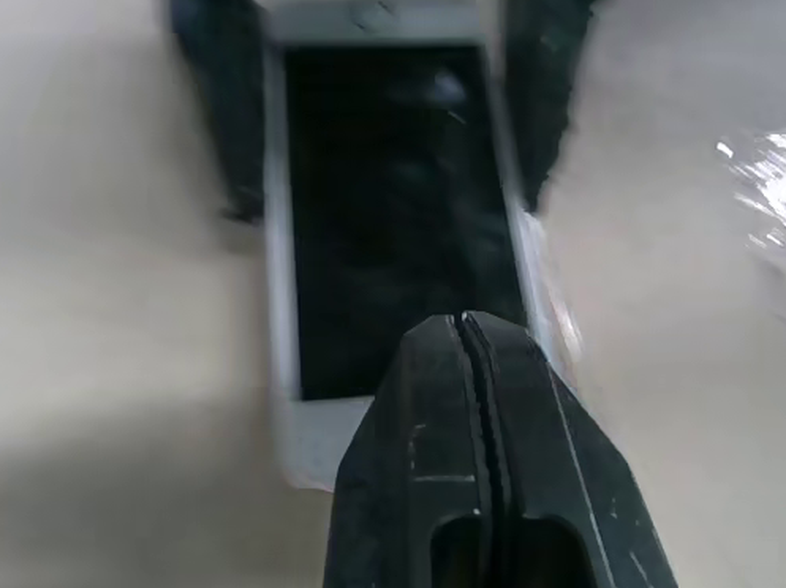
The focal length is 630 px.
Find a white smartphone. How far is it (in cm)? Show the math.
Position in the image: (397, 228)
Edge pixels: (268, 244), (530, 234)
Span in the image = √((530 − 268)² + (244 − 234)²) = 262 px
Real span ≈ 5.5 cm
Distance = focal length × real span ÷ span in the image = 630 × 5.5 ÷ 262 = 13.2 cm
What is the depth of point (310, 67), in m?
0.142
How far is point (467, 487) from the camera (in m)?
0.060
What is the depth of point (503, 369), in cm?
7.3
